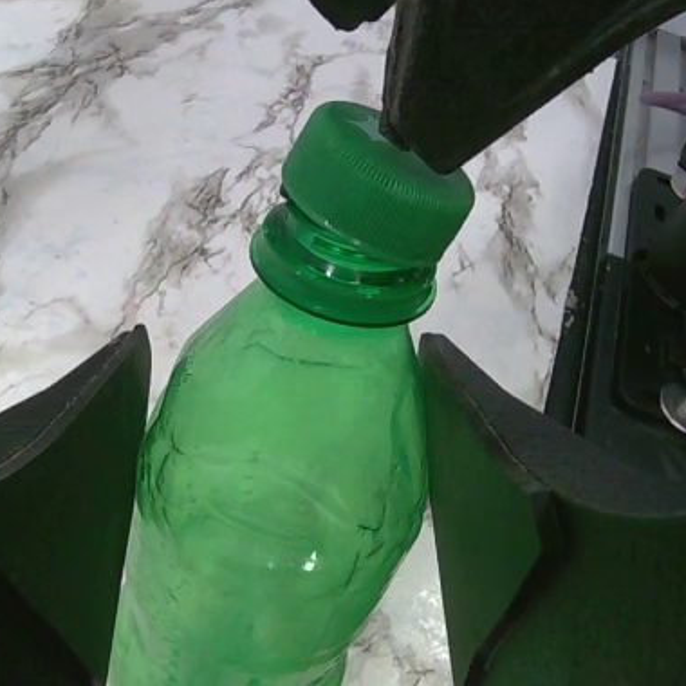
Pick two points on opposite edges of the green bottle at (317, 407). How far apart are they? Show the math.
Actual span ≈ 4.7 cm
Edges: (168, 384), (421, 424)
Span in pixels = √((421 − 168)² + (424 − 384)²) = 256 px
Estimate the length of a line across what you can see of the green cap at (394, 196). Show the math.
Actual span ≈ 2.8 cm
Edges: (298, 136), (455, 235)
Span in pixels = √((455 − 298)² + (235 − 136)²) = 186 px
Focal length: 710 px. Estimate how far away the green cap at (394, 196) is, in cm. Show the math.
Depth = focal length × actual span ÷ span in pixels = 710 × 2.8 ÷ 186 = 10.7 cm
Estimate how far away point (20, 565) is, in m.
0.081
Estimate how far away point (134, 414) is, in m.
0.131
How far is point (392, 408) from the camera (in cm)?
12.3
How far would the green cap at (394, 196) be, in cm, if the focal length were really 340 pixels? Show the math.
Depth = focal length × actual span ÷ span in pixels = 340 × 2.8 ÷ 186 = 5.1 cm
